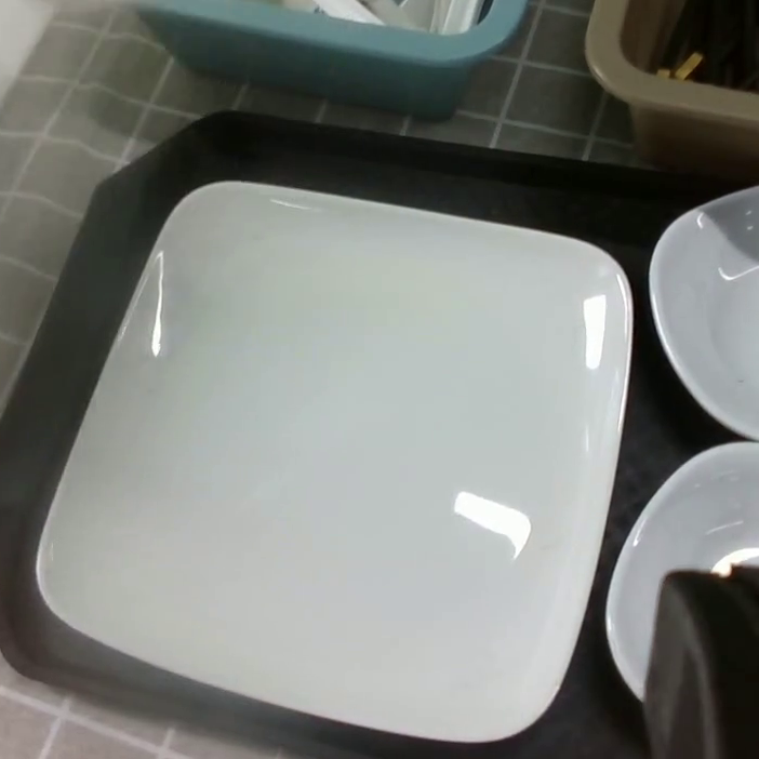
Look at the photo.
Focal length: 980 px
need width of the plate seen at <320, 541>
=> ~24.2 centimeters
